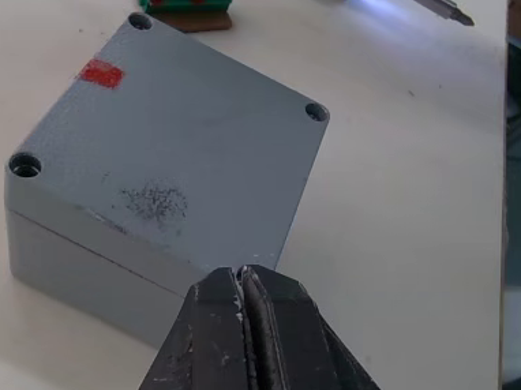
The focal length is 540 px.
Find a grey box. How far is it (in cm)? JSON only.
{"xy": [162, 175], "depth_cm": 14.4}
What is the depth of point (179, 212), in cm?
14.0
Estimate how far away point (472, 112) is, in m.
0.293
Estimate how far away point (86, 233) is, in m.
0.137
